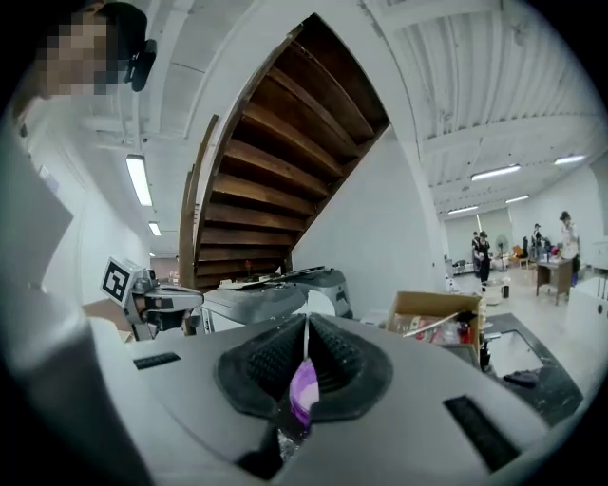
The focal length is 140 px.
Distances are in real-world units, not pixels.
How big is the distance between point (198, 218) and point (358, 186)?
5.089 ft

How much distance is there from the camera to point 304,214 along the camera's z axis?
1.672m

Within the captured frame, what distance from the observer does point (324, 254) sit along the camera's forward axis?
1694 millimetres

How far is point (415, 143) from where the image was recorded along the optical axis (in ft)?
3.982

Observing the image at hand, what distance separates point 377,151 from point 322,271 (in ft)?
4.523

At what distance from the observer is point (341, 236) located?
1554 mm

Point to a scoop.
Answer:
(303, 389)

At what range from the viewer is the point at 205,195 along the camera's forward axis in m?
0.873

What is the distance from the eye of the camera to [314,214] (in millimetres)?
1748

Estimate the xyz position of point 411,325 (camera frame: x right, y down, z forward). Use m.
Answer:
(0.648, 0.512, 0.705)

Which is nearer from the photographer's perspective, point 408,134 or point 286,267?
point 408,134

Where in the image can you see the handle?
[306,327]

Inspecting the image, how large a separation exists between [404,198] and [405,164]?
35.7 cm

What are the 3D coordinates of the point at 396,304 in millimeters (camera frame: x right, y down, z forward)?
(562, 387, 782)

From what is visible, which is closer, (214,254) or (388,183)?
(388,183)

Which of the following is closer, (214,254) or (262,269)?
(214,254)

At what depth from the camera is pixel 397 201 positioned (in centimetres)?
120.1

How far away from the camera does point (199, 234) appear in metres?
1.081

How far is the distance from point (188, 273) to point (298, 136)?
163.5 cm
